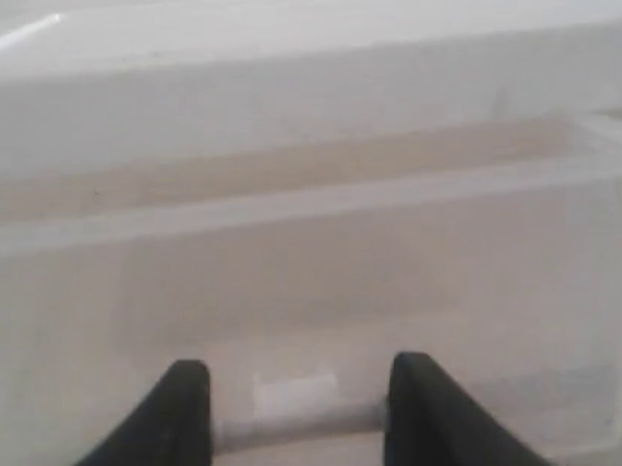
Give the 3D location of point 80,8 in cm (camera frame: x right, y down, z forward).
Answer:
(-10.9, -10.6, 35.3)

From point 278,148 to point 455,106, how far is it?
3.3cm

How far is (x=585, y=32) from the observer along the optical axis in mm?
137

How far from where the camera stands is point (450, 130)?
0.141 meters

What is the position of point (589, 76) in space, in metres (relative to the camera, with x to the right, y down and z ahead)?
(0.052, -0.029, 0.140)

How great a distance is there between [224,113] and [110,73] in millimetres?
20

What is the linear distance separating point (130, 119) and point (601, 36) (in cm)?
8.6

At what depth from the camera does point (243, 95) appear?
0.129m

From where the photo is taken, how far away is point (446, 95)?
136mm

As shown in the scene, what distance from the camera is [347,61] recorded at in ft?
0.427

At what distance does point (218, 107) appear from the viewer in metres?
0.129

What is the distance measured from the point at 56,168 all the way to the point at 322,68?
0.163 ft

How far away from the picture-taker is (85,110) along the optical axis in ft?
0.414

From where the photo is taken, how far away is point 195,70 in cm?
12.5

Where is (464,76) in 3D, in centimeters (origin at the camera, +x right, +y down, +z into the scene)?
(2.8, -2.8, 13.5)

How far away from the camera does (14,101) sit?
125 millimetres
